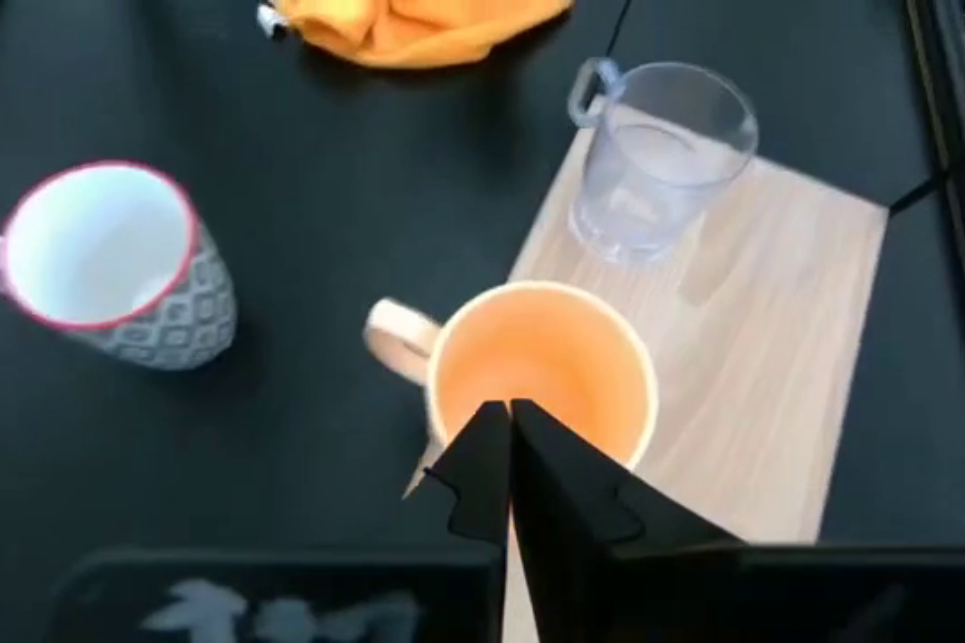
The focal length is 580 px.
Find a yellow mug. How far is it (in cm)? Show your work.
Pixel: (537, 342)
Opposite edges: (382, 364), (654, 380)
Apparent size = √((654 − 382)² + (380 − 364)²) = 272 px
Actual size ≈ 11.3 cm
Distance = focal length × actual size / apparent size = 580 × 11.3 / 272 = 24.1 cm
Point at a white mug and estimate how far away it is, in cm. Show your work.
Pixel: (102, 261)
Opposite edges: (79, 338), (156, 171)
Apparent size = √((156 − 79)² + (338 − 171)²) = 184 px
Actual size ≈ 8.5 cm
Distance = focal length × actual size / apparent size = 580 × 8.5 / 184 = 26.8 cm
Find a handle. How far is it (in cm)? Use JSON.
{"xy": [401, 333], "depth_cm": 23.3}
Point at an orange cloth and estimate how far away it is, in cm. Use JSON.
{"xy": [401, 34], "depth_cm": 43.2}
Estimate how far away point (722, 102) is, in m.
0.283
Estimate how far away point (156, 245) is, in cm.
26.0
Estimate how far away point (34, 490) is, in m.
0.319
